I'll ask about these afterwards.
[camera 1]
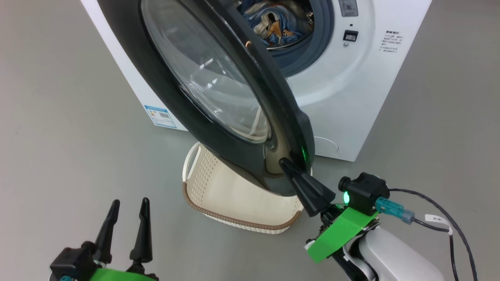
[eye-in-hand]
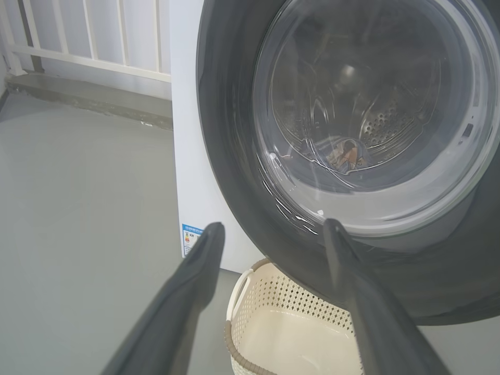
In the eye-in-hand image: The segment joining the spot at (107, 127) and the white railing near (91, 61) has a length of 33.7 cm.
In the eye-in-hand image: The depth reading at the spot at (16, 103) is 137.1 cm.
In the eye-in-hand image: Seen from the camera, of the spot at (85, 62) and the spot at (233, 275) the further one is the spot at (85, 62).
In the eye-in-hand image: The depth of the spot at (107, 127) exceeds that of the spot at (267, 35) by 89.8 cm.
